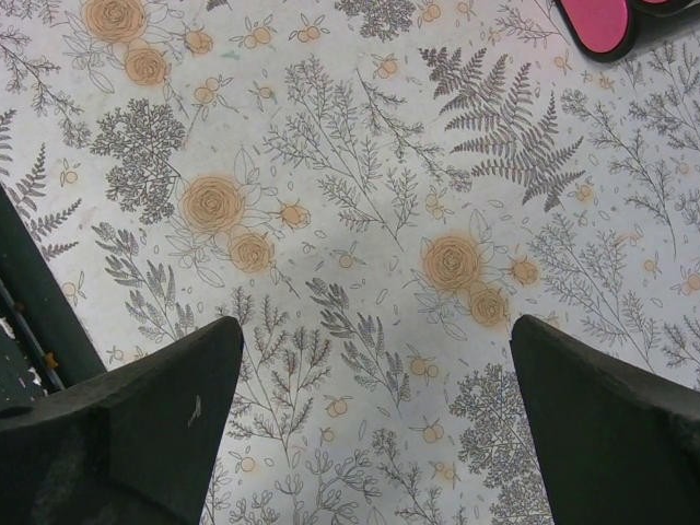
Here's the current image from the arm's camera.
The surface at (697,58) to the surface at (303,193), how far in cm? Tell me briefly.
Approximately 35.5 cm.
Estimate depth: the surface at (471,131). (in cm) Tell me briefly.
Roughly 35.3 cm from the viewpoint.
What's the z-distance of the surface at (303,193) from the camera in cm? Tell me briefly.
It's 33.4 cm away.
